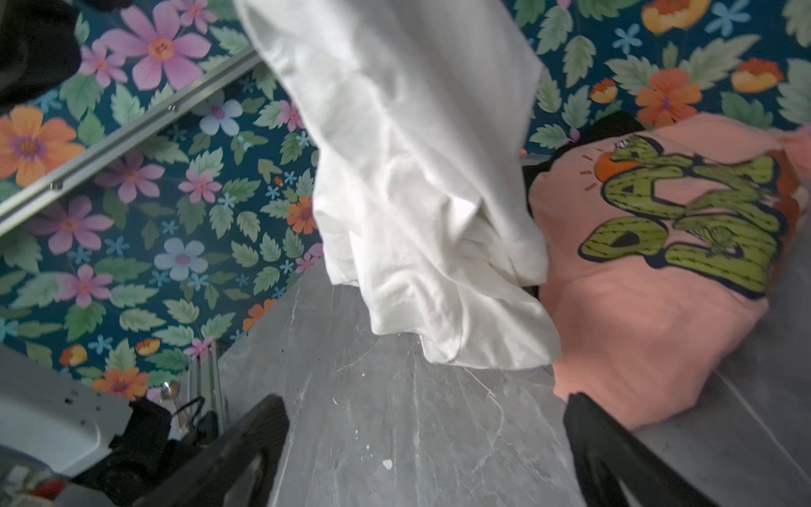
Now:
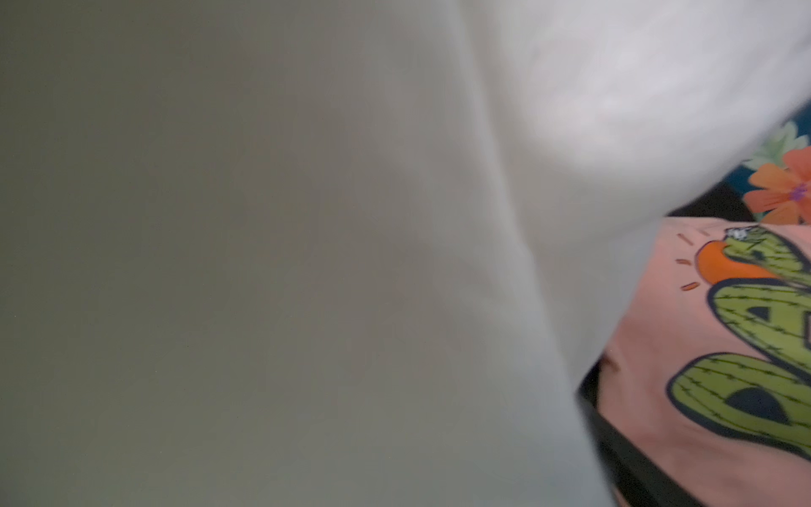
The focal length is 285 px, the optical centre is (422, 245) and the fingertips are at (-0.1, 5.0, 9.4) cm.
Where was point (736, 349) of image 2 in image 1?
[617, 215]
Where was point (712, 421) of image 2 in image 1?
[602, 258]
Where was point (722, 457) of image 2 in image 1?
[602, 271]
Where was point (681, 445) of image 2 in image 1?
[583, 275]
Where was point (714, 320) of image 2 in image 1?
[605, 202]
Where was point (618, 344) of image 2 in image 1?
[549, 235]
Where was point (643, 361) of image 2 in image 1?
[564, 239]
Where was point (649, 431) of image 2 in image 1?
[568, 274]
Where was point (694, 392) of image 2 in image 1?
[594, 246]
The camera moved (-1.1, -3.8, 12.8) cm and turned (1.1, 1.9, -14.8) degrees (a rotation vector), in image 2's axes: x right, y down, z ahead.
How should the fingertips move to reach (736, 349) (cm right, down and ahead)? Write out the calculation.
Match in image 1: (617, 215)
Lens distortion: small
With the camera's turn undone = (617, 215) rotated by (-1.1, -1.9, 14.8) degrees = (604, 270)
Parallax in x = 604 - 736 = -132 px
Pixels from centre = 604 - 422 = 182 px
Depth = (focal length * move right - pixels from centre * move ahead) / parallax = (285 * (-1.1) - 182 * 12.8) / (-132) = (-313.5 - 2329.6) / (-132) = -2643.1 / (-132) = 20.0 cm
Right of the camera ~ 22.2 cm
Down from the camera ~ 7.0 cm
Offset = (right, down, depth) - fingertips = (22.2, 7.0, 20.0) - (-0.1, 5.0, 9.4) = (22.3, 2.0, 10.6) cm
Between the fingers? no
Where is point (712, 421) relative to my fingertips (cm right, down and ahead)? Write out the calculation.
Match in image 1: (602, 258)
Lens distortion: small
With the camera's turn undone = (602, 258) rotated by (-1.1, -1.9, 14.8) degrees = (580, 307)
Parallax in x = 580 - 712 = -132 px
Pixels from centre = 580 - 422 = 158 px
Depth = (focal length * move right - pixels from centre * move ahead) / parallax = (285 * (-1.1) - 158 * 12.8) / (-132) = (-313.5 - 2022.4) / (-132) = -2335.9 / (-132) = 17.7 cm
Right of the camera ~ 18.1 cm
Down from the camera ~ 10.4 cm
Offset = (right, down, depth) - fingertips = (18.1, 10.4, 17.7) - (-0.1, 5.0, 9.4) = (18.2, 5.4, 8.3) cm
Between the fingers? no
